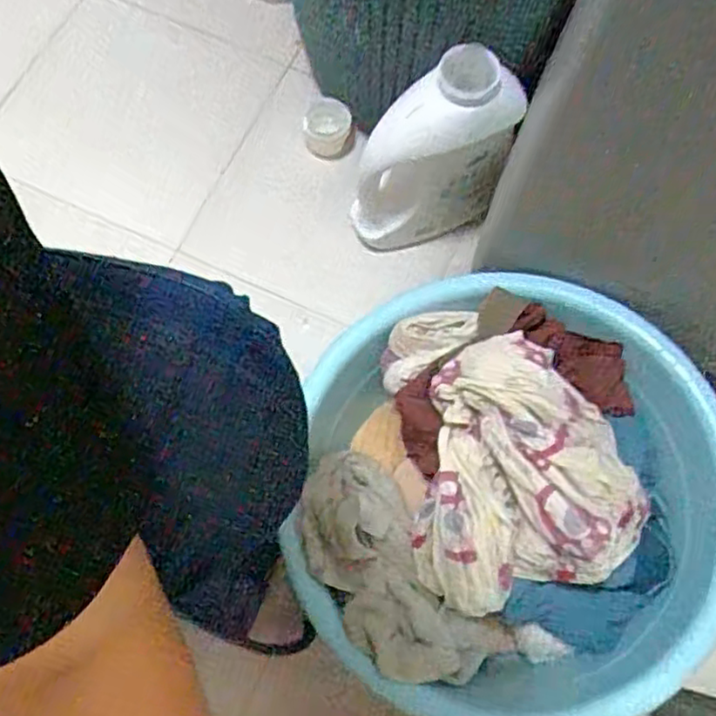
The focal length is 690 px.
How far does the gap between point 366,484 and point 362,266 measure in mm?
382

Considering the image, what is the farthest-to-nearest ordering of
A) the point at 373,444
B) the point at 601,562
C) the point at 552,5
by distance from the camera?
the point at 373,444
the point at 552,5
the point at 601,562

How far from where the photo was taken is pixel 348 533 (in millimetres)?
560

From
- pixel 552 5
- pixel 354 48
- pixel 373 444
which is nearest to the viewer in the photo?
pixel 552 5

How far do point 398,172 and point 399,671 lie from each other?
46.6 cm

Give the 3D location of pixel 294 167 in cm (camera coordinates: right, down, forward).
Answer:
(-8.3, -24.9, 90.1)

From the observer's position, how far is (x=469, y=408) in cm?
56.7

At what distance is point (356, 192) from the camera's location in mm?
787

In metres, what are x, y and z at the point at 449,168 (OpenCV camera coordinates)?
(0.093, -0.192, 0.695)

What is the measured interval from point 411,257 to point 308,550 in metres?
0.42

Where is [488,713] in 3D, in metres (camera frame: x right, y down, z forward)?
(0.098, 0.268, 0.518)

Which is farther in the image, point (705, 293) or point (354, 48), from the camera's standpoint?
point (354, 48)

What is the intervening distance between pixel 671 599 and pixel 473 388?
237 millimetres

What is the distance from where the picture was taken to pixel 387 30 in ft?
2.55

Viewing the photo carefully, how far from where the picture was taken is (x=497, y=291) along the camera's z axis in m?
0.64

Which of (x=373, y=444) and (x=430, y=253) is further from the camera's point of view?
(x=430, y=253)

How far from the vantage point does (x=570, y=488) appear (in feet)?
1.68

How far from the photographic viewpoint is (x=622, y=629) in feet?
1.90

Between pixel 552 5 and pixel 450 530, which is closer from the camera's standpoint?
pixel 450 530

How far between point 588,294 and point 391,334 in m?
0.18

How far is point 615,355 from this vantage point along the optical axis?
625mm

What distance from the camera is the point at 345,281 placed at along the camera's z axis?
930mm

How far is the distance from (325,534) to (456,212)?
41.4cm
